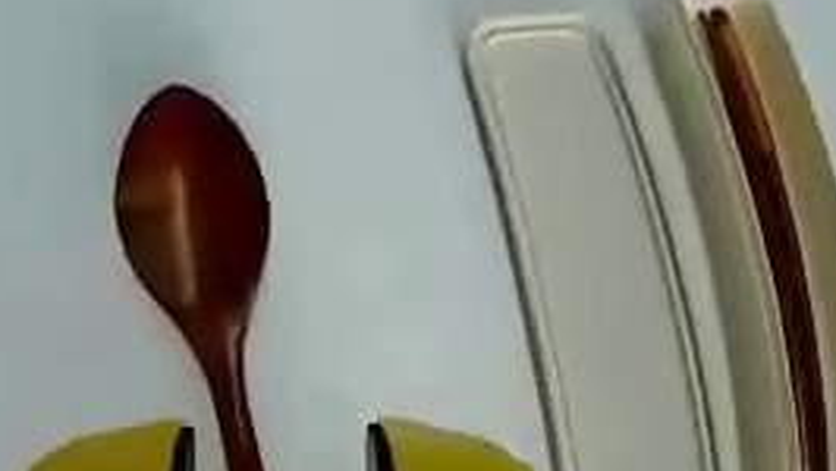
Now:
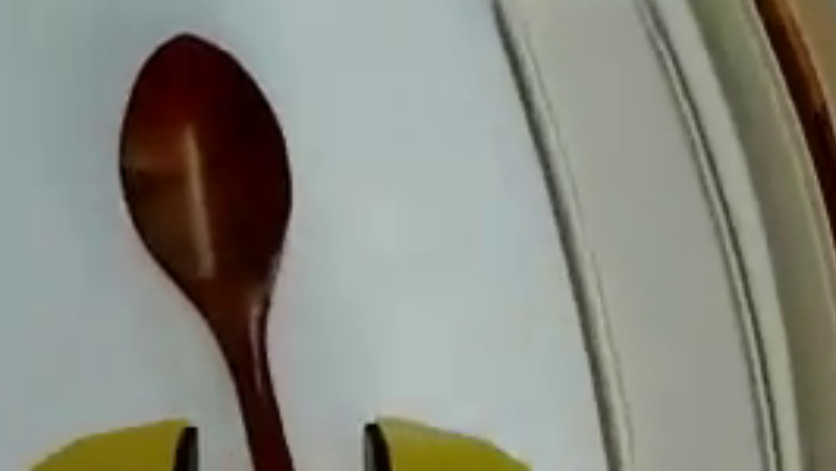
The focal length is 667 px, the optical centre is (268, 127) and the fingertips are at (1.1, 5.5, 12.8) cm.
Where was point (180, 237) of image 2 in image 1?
[167, 266]
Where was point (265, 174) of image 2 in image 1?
[245, 209]
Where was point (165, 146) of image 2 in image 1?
[154, 183]
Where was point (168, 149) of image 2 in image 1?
[157, 186]
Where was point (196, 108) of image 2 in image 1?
[184, 150]
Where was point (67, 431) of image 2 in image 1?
[64, 432]
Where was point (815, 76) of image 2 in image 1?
[766, 126]
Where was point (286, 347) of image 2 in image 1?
[261, 369]
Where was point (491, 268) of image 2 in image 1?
[450, 305]
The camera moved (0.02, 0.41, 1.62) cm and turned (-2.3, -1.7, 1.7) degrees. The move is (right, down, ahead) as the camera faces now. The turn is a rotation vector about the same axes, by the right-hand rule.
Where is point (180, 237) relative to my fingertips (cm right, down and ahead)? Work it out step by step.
Same point in image 1: (167, 266)
Lens distortion: too large to triangulate
Estimated depth ≈ 14.8 cm
Right of the camera = (x - centre x) * depth / focal length = (180 - 268) * 14.8 / 667 = -2.0 cm
Down from the camera = (y - centre y) * depth / focal length = (237 - 127) * 14.8 / 667 = 2.4 cm
Offset = (right, down, depth) - fingertips = (-2.0, 2.4, 14.8) - (1.1, 5.5, 12.8) = (-3.1, -3.1, 2.0) cm
Is that point where the fingertips would close? no
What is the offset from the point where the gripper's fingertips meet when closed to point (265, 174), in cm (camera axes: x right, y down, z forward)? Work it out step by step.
Same point in image 1: (245, 209)
Lens distortion: small
With the camera's turn undone = (245, 209) rotated by (2.3, 1.7, -1.7) degrees = (267, 182)
Disparity in y = 182 - 174 = 8 px, too small to triangulate
Estimated depth ≈ 15.5 cm
Right of the camera = (x - centre x) * depth / focal length = (265 - 268) * 15.5 / 667 = -0.1 cm
Down from the camera = (y - centre y) * depth / focal length = (174 - 127) * 15.5 / 667 = 1.1 cm
Offset = (right, down, depth) - fingertips = (-0.1, 1.1, 15.5) - (1.1, 5.5, 12.8) = (-1.2, -4.4, 2.7) cm
Is that point where the fingertips would close? no
